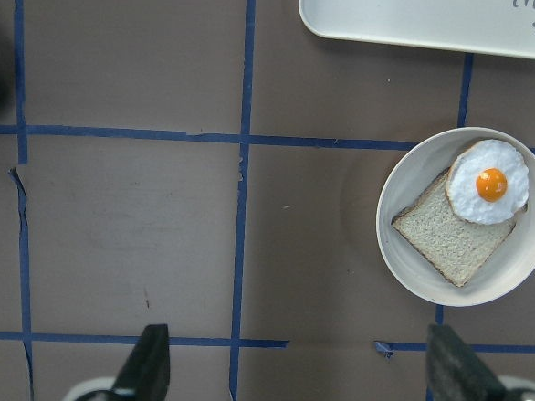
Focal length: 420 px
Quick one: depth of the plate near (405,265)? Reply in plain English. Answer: Measured from the camera, the plate near (405,265) is 19.0 inches away.
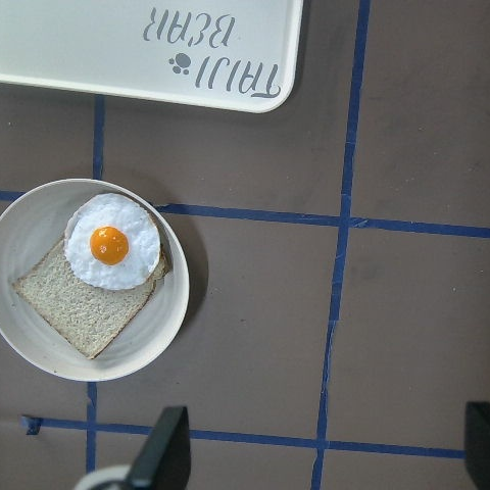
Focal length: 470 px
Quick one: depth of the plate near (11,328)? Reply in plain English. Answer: Measured from the camera, the plate near (11,328) is 18.6 inches away.
